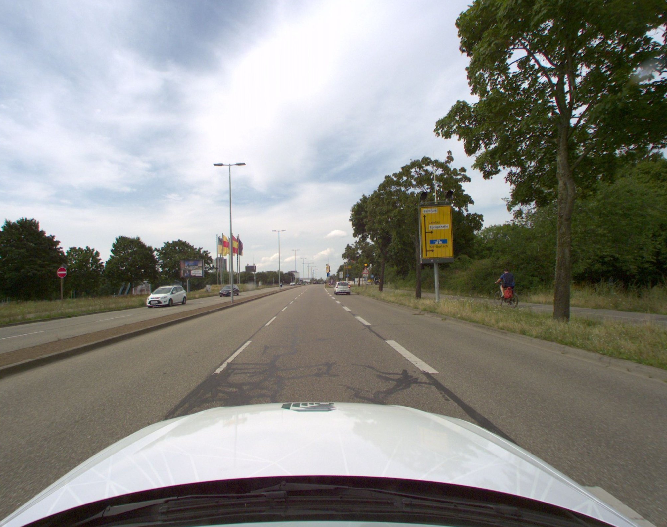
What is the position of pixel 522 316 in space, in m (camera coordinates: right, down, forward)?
(5.63, 1.61, 10.24)

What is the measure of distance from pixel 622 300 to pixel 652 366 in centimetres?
1127

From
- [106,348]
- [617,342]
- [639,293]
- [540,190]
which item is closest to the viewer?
[617,342]

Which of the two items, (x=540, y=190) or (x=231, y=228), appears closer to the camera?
(x=540, y=190)

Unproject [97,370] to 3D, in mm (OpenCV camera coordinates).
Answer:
(-4319, 1932, 5382)

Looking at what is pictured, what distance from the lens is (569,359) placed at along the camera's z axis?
21.6 feet

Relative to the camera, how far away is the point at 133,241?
6818cm

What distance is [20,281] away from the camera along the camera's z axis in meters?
45.4

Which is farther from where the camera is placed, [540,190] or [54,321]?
[54,321]

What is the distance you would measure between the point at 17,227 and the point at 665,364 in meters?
71.9

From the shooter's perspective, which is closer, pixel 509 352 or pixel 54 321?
pixel 509 352

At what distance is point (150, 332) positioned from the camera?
9670mm

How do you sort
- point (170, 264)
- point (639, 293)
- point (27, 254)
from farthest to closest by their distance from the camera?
point (170, 264) > point (27, 254) > point (639, 293)

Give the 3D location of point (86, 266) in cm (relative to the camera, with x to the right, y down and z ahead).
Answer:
(-5266, 69, 6354)

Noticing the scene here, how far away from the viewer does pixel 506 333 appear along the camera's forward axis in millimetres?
9207

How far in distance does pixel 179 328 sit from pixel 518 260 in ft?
70.1

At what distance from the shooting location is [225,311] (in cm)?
1683

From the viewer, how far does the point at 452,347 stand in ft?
25.4

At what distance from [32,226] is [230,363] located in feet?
219

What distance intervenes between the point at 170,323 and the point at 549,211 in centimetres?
2127

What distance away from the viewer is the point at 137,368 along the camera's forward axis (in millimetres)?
5525

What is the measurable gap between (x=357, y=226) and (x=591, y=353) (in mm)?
26678

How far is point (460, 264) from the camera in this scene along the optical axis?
35.1 metres
